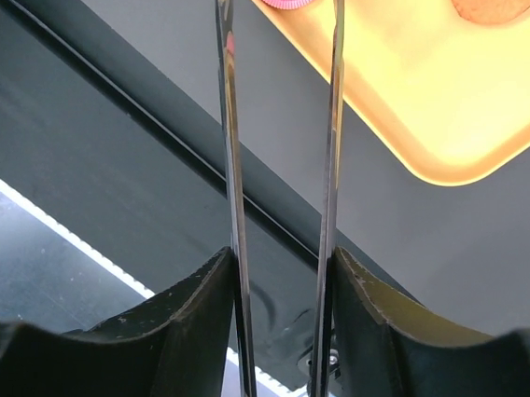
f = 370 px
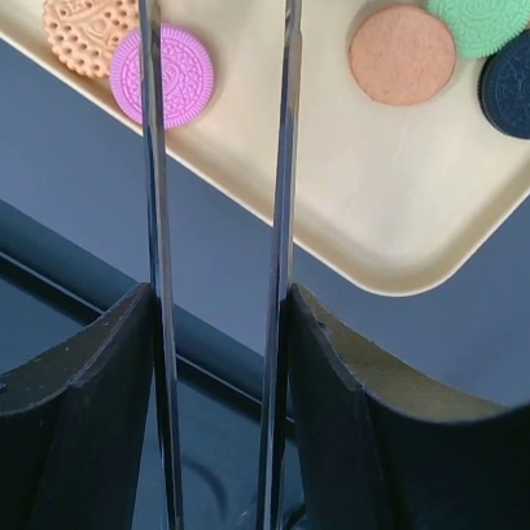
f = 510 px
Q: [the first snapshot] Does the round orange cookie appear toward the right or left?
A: right
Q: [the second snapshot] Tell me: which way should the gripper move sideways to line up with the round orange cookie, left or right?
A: right
